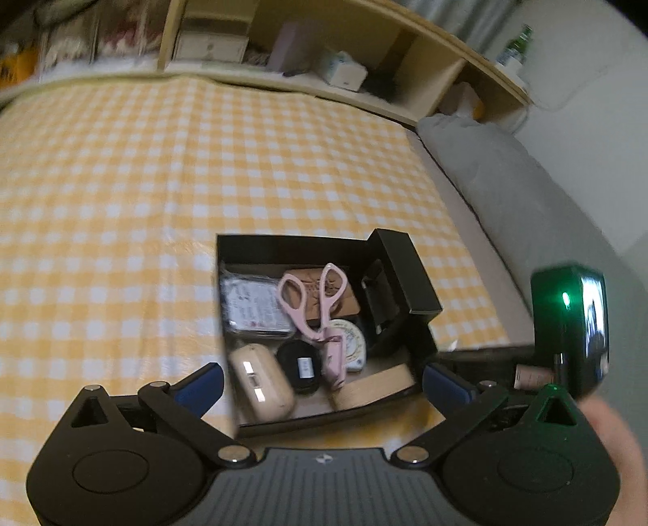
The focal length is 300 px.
In this image, the depth of the spot at pixel column 505, row 259 is roughly 56.5 cm.
Measured from the camera, the shelf at column 297, row 82 is 58.3 cm away.
From where the picture was taken, the spot at pixel column 99, row 190 is about 29.5 cm away.
Depth-wise, the spot at pixel column 123, row 278 exceeds the spot at pixel column 430, row 457 by 20.8 cm.
Looking at the spot at pixel column 536, row 232 and the spot at pixel column 110, row 381, the one further back is the spot at pixel column 536, row 232.
The range from the camera to the spot at pixel column 388, row 41 is 68.1 cm.
As the crow flies, the shelf at column 297, row 82 to the spot at pixel column 505, row 259 is 62.2 cm.
